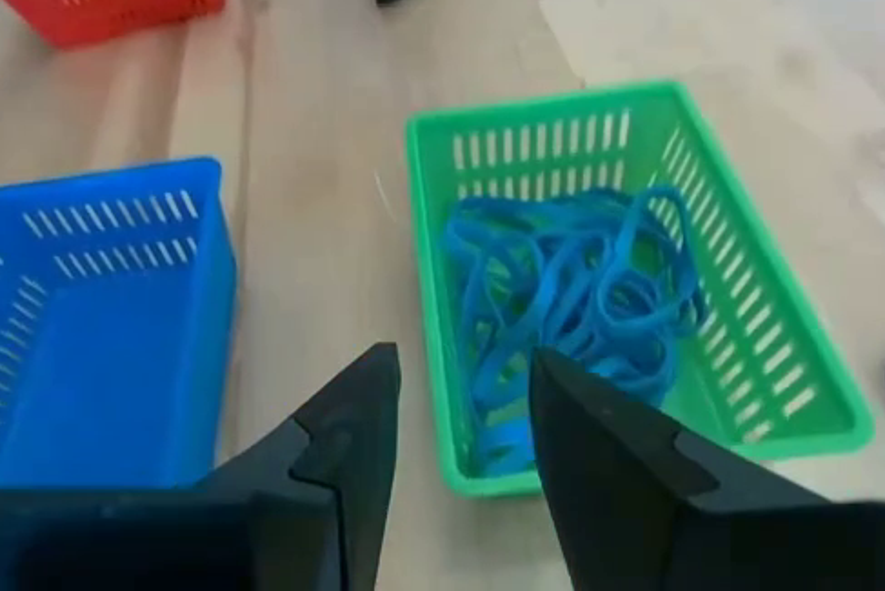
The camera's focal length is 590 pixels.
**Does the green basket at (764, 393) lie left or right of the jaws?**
right

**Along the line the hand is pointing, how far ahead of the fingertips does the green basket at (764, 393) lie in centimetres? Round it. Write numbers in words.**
six centimetres

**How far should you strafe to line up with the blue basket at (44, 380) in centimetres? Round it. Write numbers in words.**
left: seventeen centimetres

